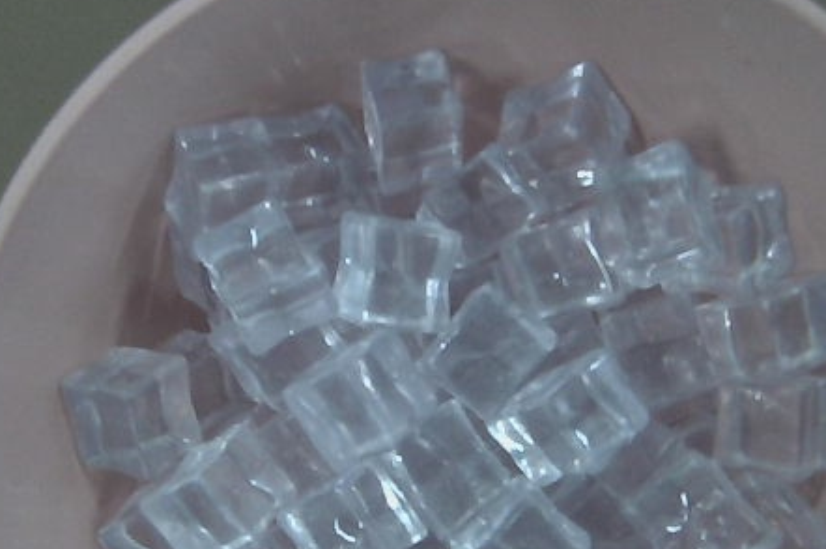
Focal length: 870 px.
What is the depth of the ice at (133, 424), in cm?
20.0
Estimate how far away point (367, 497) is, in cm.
18.7
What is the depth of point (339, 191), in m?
0.19
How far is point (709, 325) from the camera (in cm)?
19.1
